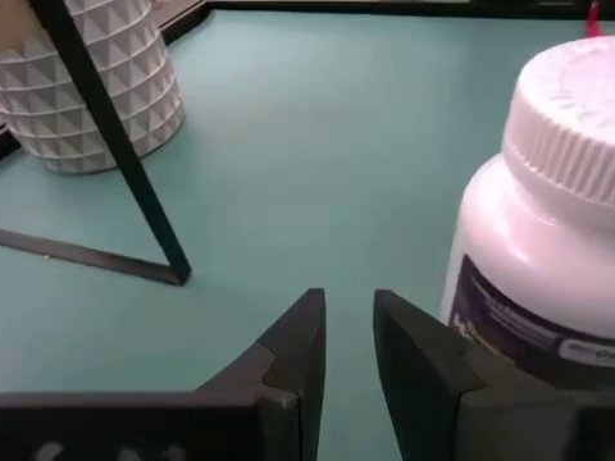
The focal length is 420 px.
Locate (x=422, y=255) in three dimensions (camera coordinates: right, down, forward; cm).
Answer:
(6.2, 1.4, 22.4)

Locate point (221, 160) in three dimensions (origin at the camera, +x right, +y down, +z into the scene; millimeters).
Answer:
(-64, -52, 309)

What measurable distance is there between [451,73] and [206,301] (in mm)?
291

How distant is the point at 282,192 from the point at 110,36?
147 mm

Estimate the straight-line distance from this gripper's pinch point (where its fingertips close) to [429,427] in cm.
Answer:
4.5

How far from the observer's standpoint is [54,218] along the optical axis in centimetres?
28.1

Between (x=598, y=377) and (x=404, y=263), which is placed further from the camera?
(x=404, y=263)

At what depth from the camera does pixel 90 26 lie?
254 millimetres

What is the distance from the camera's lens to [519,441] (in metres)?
0.043

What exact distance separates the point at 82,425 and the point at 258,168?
0.270 m

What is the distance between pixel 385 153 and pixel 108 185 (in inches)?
7.90

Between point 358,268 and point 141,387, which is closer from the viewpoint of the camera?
point 141,387

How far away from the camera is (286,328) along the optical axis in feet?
0.261

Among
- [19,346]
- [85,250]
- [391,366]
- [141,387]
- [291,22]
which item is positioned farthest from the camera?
[291,22]

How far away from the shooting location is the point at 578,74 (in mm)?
88

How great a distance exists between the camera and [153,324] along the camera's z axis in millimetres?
211

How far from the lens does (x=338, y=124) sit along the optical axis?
326 millimetres

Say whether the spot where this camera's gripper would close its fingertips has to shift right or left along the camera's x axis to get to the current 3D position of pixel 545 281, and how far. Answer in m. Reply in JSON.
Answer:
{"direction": "right", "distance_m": 0.041}

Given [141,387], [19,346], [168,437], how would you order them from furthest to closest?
[19,346] → [141,387] → [168,437]

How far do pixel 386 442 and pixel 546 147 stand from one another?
12.8cm

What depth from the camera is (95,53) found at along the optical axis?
0.861 ft

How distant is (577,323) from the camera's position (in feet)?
0.295

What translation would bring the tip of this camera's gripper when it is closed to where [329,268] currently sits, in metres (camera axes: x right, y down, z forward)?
(0.001, 0.000, 0.116)

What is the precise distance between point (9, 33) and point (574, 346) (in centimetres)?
17.3

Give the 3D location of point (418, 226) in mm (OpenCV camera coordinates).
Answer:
(64, -3, 240)

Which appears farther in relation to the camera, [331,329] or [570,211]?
[331,329]

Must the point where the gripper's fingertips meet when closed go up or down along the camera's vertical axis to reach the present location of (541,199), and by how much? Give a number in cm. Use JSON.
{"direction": "up", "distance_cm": 2.7}
